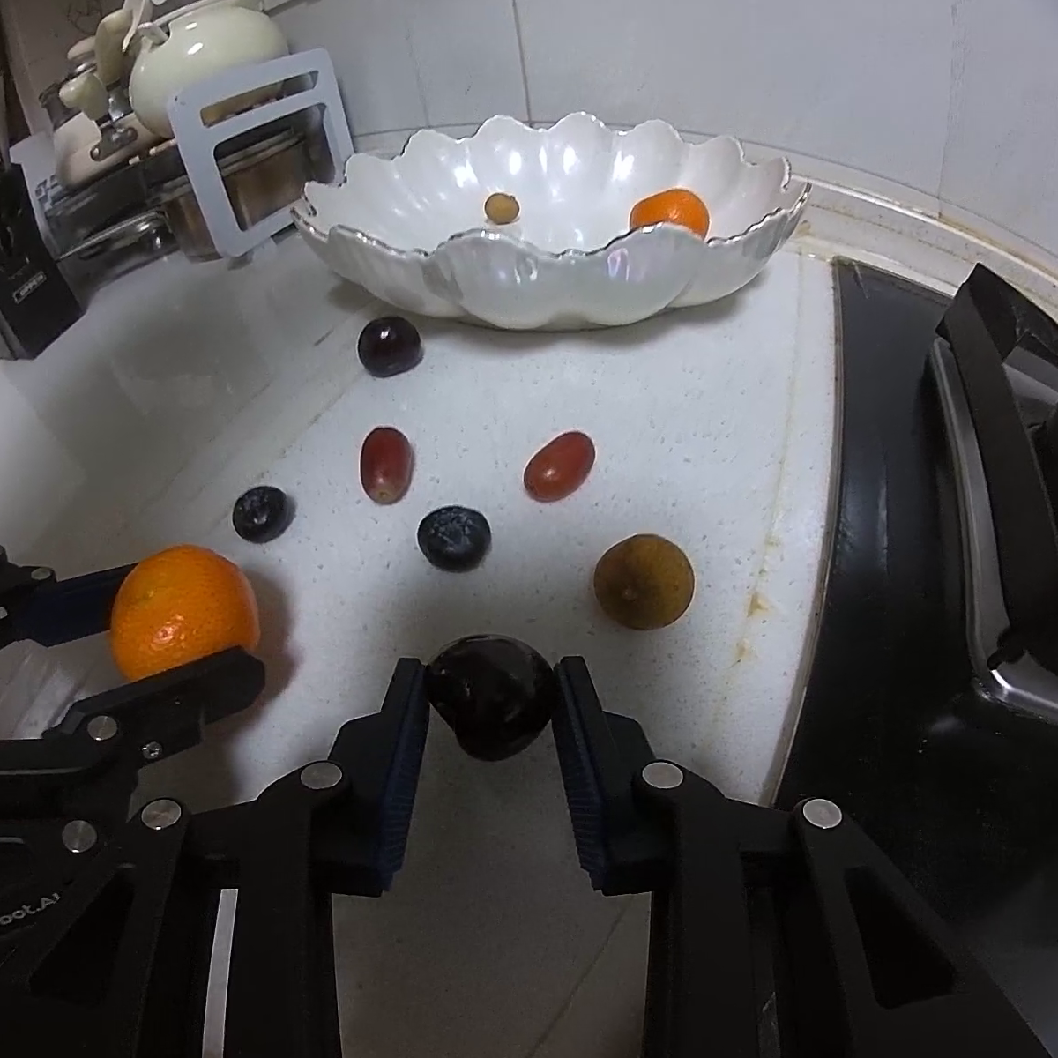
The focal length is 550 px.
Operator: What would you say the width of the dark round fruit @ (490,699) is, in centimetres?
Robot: 2.6 centimetres, roughly.
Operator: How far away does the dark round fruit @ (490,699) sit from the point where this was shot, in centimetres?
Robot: Roughly 10.9 centimetres.
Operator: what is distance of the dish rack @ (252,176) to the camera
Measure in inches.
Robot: Its depth is about 14.6 inches.
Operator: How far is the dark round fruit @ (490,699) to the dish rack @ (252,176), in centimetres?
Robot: Approximately 47.6 centimetres.
